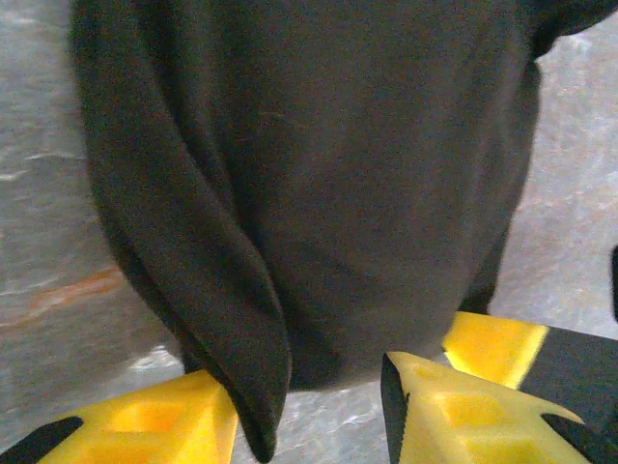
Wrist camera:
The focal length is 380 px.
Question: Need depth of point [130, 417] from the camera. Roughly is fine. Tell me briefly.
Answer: The z-distance from the camera to point [130, 417] is 7 centimetres.

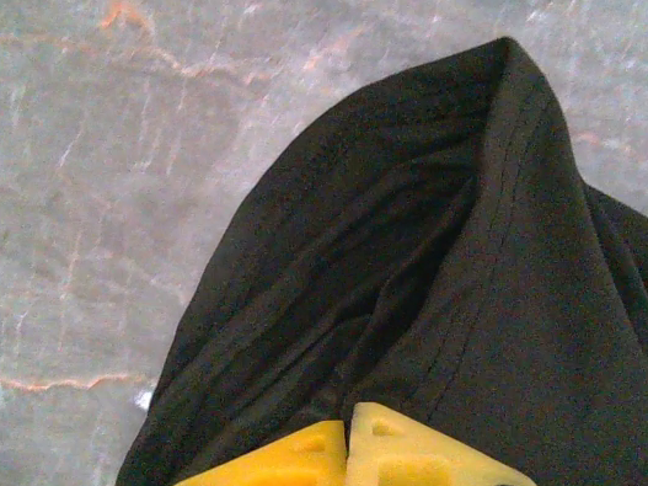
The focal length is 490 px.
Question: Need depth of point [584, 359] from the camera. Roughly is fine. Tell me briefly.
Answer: The z-distance from the camera to point [584, 359] is 15 centimetres.

